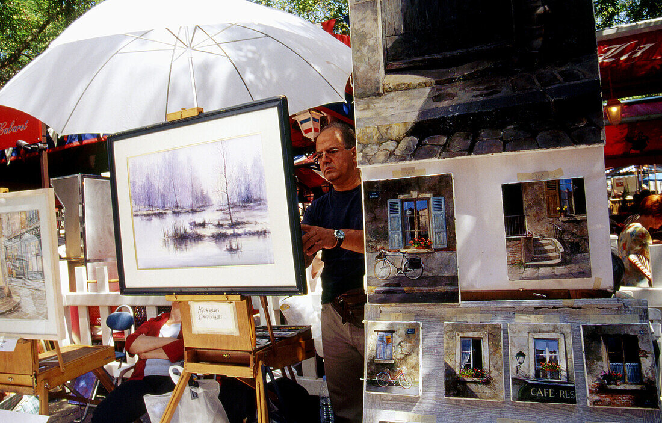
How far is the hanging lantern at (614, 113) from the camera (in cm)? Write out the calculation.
Opposite edges: (614, 98), (612, 124)
Physical size ≈ 26.0 cm
Apparent size = sqrt((614 - 612)^2 + (124 - 98)^2) = 26 px
Focal length ≈ 450 px
Distance from the camera = focal length * physical size / apparent size = 450 * 26.0 / 26 = 450.0 cm
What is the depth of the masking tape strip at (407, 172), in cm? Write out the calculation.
Opposite edges: (392, 173), (425, 170)
Physical size ≈ 9.0 cm
Apparent size = sqrt((425 - 392)^2 + (173 - 170)^2) = 33 px
Distance from the camera = focal length * physical size / apparent size = 450 * 9.0 / 33 = 122.7 cm
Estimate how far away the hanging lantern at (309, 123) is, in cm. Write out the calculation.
Opposite edges: (311, 110), (311, 141)
Physical size ≈ 28.6 cm
Apparent size = 141 - 110 = 31 px
Distance from the camera = focal length * physical size / apparent size = 450 * 28.6 / 31 = 415.2 cm
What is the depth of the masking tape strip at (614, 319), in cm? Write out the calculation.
Opposite edges: (589, 319), (639, 318)
Physical size ≈ 11.8 cm
Apparent size = sqrt((639 - 589)^2 + (319 - 318)^2) = 50 px
Distance from the camera = focal length * physical size / apparent size = 450 * 11.8 / 50 = 106.2 cm
